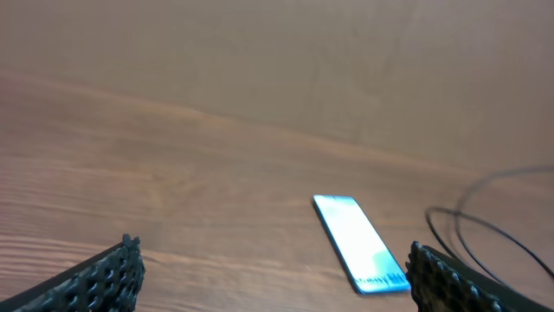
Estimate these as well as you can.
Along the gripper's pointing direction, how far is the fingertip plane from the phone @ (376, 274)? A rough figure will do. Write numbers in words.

sixteen centimetres

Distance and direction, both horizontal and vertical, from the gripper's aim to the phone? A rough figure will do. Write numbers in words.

eleven centimetres right / nineteen centimetres down

